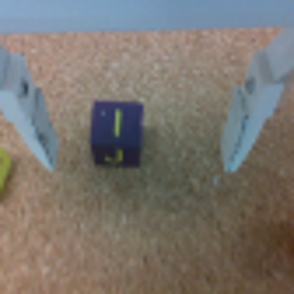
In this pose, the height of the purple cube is 0.04 meters.
